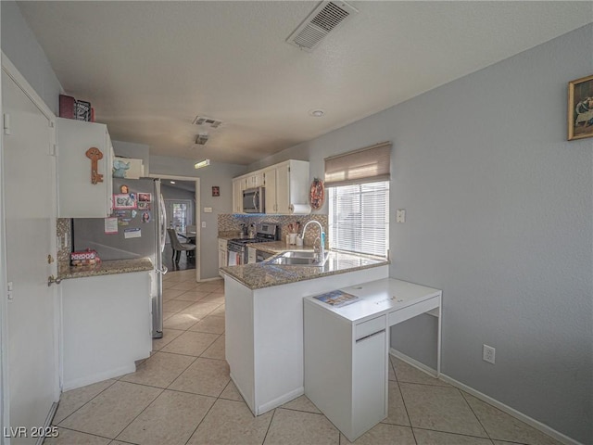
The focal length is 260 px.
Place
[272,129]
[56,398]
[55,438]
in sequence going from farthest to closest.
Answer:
1. [272,129]
2. [56,398]
3. [55,438]

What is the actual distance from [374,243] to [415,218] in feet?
1.91

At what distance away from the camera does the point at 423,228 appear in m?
2.31

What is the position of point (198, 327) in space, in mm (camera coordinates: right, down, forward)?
(-1165, 1253, 3121)

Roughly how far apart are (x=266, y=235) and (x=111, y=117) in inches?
110

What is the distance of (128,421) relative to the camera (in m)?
1.72

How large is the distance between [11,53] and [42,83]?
48 cm

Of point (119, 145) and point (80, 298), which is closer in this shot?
point (80, 298)

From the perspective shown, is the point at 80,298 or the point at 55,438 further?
the point at 80,298

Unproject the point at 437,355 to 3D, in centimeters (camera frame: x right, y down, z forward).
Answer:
(118, 111, 218)

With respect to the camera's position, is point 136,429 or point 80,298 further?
point 80,298

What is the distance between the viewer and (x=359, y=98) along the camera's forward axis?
2.40 meters

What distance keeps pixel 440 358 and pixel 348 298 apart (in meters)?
0.99

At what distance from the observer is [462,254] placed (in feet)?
6.70

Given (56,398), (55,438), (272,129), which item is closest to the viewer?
(55,438)

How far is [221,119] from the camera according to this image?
9.53 feet

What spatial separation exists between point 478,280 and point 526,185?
73cm

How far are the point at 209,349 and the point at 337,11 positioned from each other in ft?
9.50

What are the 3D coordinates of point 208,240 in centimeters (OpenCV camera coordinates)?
(-178, 36, 525)

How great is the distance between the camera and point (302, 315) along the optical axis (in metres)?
2.00

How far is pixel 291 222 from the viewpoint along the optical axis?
4281 mm

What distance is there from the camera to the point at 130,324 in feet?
7.31

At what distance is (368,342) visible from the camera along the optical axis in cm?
165
